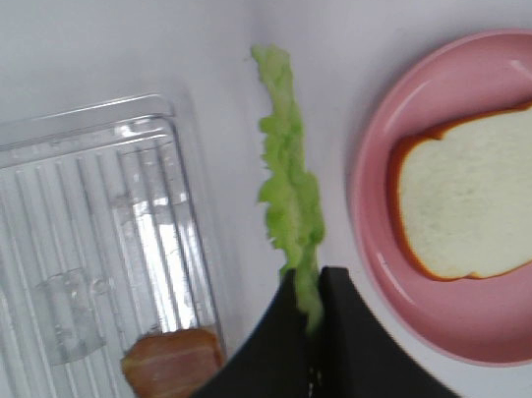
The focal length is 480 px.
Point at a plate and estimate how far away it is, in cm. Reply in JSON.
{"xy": [516, 317], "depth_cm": 33.0}
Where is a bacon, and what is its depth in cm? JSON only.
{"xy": [167, 367], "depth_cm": 29.2}
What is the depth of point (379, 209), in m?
0.310
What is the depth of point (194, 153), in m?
0.298
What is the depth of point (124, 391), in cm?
29.4
